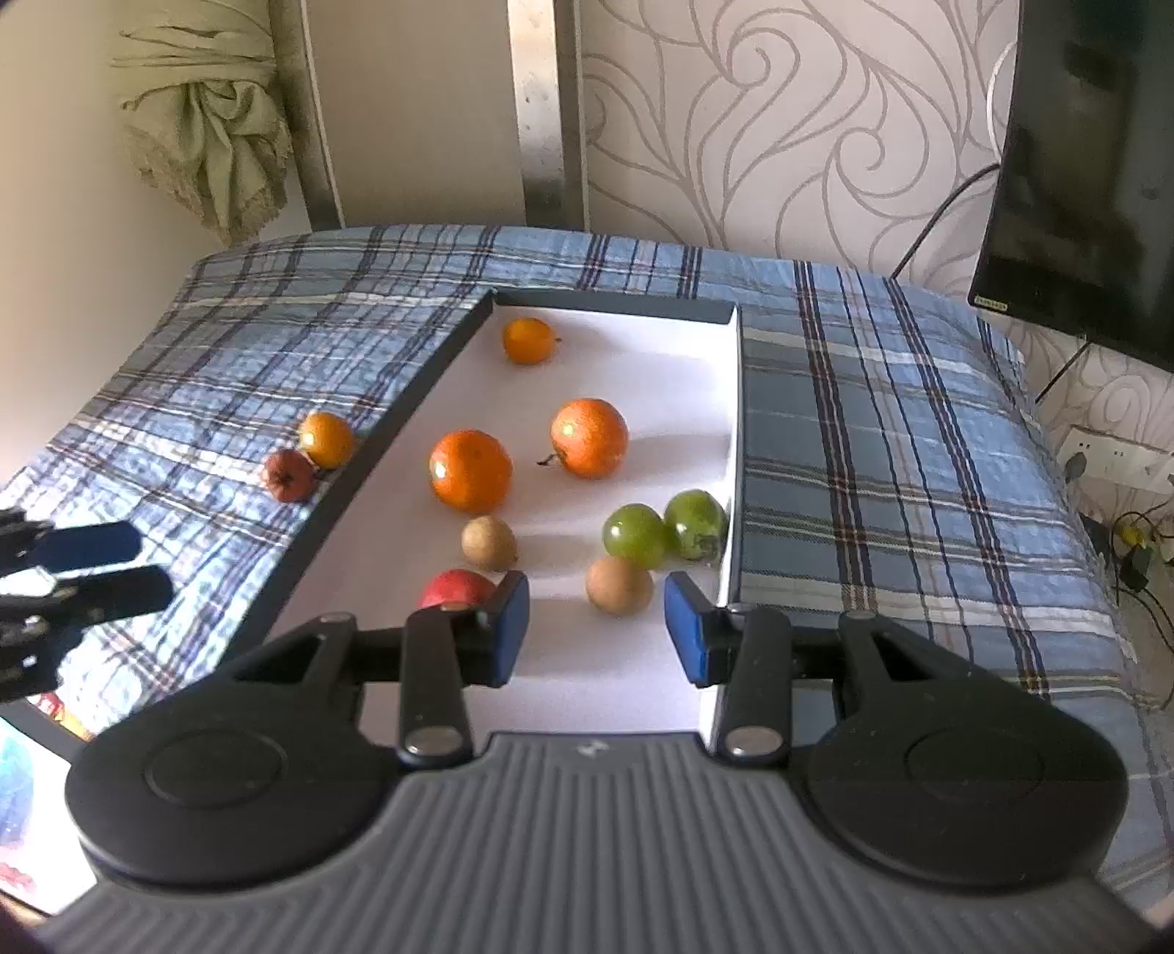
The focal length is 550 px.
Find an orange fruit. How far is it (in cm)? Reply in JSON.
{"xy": [470, 468], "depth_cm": 24.5}
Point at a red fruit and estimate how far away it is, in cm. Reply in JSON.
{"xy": [458, 588], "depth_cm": 19.2}
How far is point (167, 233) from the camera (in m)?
0.532
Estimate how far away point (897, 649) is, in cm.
7.4
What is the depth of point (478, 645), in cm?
8.7
